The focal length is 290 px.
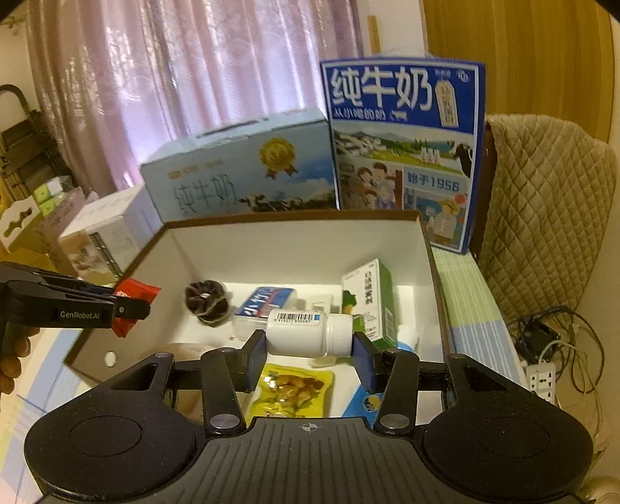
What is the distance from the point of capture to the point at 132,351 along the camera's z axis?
0.997ft

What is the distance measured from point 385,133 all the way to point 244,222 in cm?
22.4

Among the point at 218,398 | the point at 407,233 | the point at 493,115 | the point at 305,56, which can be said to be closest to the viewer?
the point at 218,398

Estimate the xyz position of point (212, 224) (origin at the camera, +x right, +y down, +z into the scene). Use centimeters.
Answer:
(-12.6, -5.7, 36.3)

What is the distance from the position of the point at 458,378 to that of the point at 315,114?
0.379 m

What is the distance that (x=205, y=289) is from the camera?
37.4cm

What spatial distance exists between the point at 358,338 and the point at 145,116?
152.7cm

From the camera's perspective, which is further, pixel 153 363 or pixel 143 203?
pixel 143 203

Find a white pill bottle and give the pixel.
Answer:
(306, 335)

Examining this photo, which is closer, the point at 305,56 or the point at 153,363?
the point at 153,363

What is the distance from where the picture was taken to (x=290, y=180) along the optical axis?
0.389 metres

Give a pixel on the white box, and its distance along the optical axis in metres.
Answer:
[298, 240], 0.355 metres

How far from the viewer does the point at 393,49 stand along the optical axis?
49.4cm

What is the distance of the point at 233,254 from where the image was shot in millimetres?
390

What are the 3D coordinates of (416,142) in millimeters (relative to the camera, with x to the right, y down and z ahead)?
(141, -164, 337)

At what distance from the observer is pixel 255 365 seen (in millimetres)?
112

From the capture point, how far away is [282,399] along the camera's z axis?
0.265 metres

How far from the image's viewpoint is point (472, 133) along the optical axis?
0.283 meters

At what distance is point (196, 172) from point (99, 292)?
0.722ft
